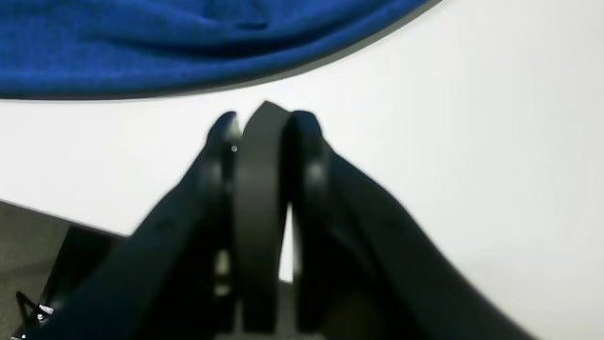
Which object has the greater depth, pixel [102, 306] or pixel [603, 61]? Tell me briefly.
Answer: Pixel [603, 61] is further away.
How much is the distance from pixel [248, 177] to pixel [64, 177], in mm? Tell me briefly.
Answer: About 140 mm.
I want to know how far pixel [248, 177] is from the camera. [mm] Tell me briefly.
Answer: Maybe 92 mm.
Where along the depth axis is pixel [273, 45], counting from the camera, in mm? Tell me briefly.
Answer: Close to 226 mm.
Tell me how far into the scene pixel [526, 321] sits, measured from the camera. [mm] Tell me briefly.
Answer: Looks like 205 mm.
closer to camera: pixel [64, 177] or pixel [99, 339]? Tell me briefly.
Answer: Closer: pixel [99, 339]
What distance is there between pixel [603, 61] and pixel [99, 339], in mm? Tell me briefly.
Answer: It's about 263 mm.
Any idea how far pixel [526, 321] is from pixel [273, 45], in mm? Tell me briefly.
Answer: Approximately 154 mm.
